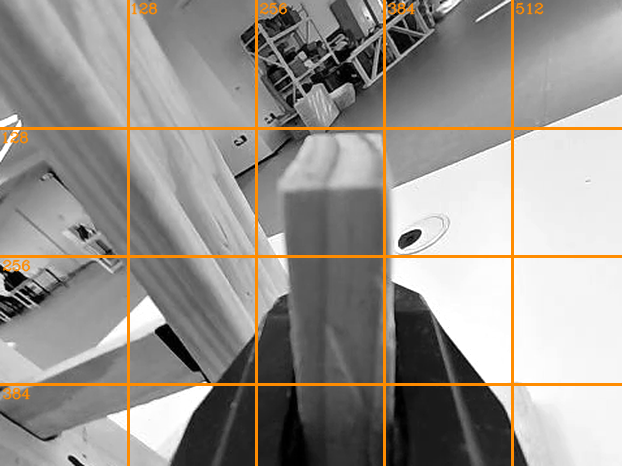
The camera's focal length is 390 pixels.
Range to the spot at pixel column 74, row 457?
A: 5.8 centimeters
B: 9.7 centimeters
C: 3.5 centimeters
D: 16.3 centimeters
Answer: D
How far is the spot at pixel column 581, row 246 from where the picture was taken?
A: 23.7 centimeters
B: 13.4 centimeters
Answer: A
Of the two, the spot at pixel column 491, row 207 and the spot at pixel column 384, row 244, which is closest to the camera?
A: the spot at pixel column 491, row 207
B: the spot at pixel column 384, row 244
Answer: B
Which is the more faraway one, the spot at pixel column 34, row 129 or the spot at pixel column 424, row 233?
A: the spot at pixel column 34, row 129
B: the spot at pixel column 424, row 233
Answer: B
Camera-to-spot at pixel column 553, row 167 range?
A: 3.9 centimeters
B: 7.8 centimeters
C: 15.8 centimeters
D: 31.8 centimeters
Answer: D
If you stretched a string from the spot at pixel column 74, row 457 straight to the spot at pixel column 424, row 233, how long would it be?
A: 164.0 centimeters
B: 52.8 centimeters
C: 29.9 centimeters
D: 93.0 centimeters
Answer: C
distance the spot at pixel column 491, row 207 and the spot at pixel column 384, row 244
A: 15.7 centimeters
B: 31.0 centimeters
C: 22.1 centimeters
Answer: B
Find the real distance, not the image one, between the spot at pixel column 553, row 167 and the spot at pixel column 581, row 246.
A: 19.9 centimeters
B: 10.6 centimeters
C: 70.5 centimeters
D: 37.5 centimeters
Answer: B
